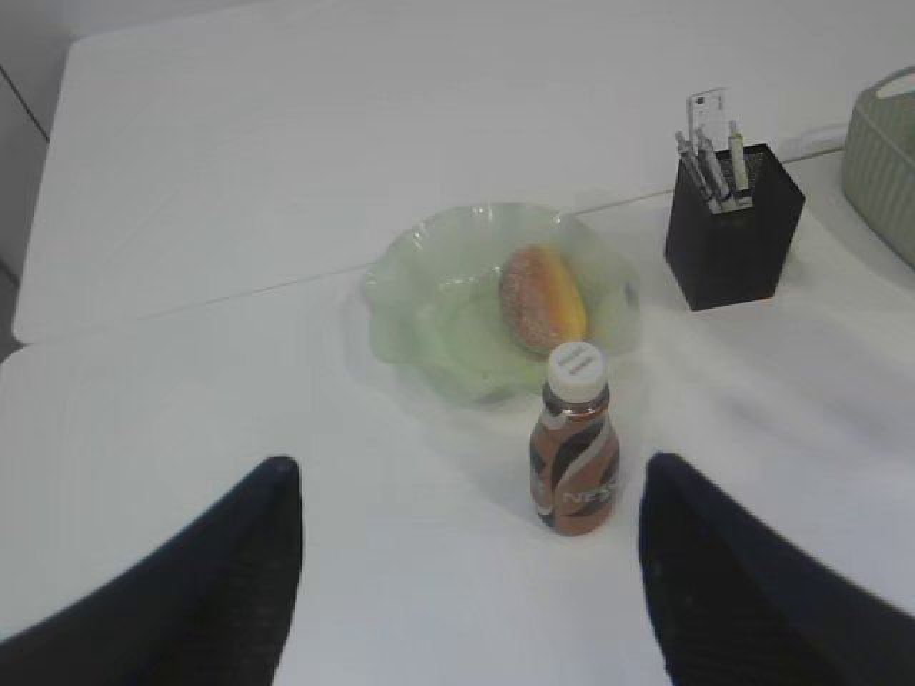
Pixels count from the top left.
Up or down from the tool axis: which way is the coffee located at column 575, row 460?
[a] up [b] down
[b] down
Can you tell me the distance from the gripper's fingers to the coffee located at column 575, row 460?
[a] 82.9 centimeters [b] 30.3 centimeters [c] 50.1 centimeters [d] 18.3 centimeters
[b] 30.3 centimeters
